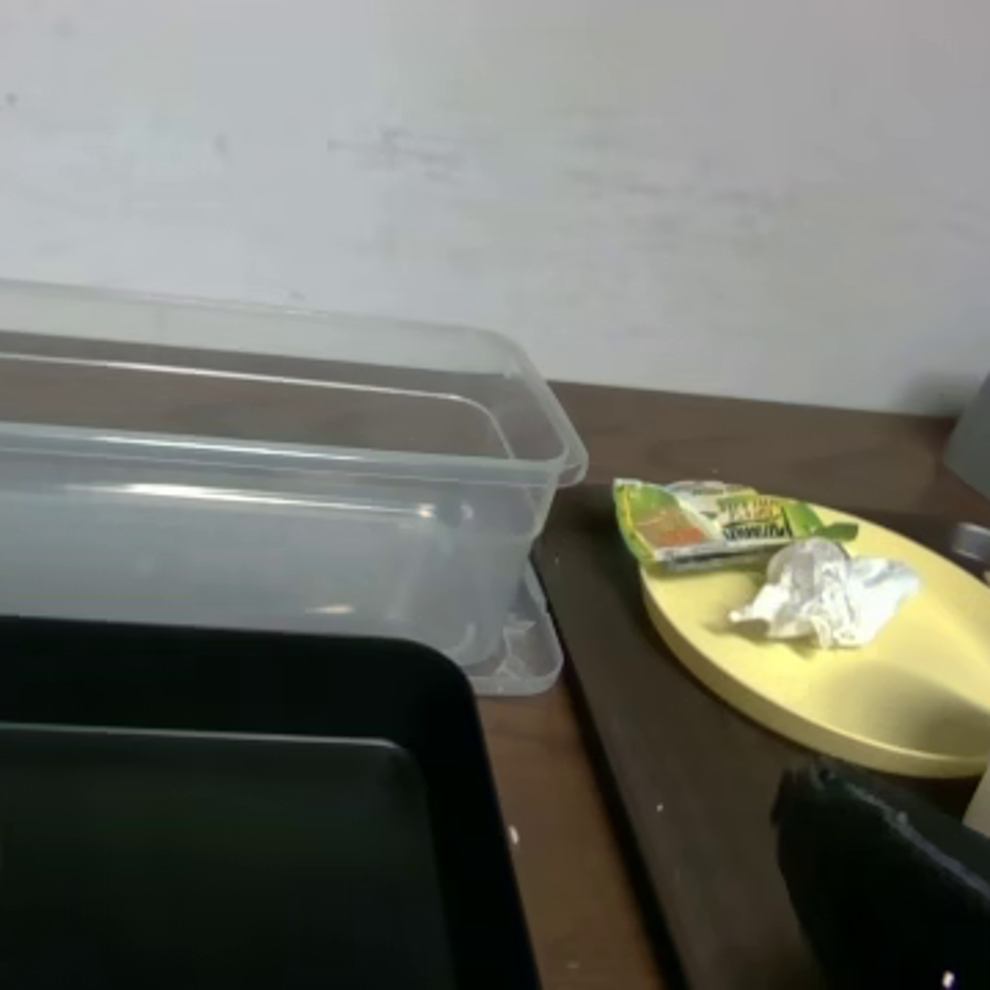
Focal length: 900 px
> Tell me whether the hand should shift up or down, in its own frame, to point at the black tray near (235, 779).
down
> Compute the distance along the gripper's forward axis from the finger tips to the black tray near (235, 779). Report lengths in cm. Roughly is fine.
16 cm
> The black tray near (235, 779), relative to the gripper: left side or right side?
left
